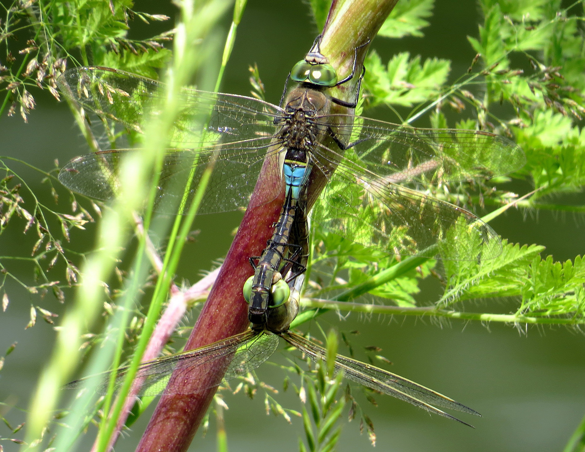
Query: Judging by the image, how wide do you think the mating dragonfly pair @ column 301, row 154 is?
[A] 9.8 centimeters
[B] 49.6 centimeters
[C] 16.8 centimeters
[D] 28.9 centimeters
Result: [A]
Query: depth of the serrated leaf @ column 489, row 275
[A] 15.1 centimeters
[B] 25.0 centimeters
[C] 9.2 centimeters
Result: [A]
